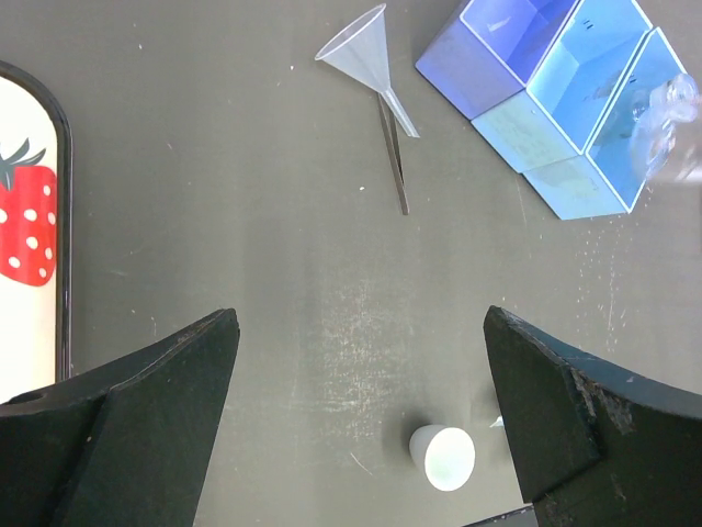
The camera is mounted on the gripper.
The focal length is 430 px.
Q: Where is the blue bin at (486, 54) left-right relative to the gripper fingers, and how far? In m, please. Roughly is fine. Answer in JSON. Count right as positive.
A: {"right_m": 0.10}
Q: What is the Euclidean distance from the gripper fingertips to the strawberry-print tray at (35, 132)? In m, please. Roughly is fine. Answer in JSON.
A: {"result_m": 0.24}
Q: Along the gripper's forward direction, how far do the fingertips have left to the blue bin at (486, 54)? In m, please. Roughly is fine. Answer in JSON.
A: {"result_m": 0.25}
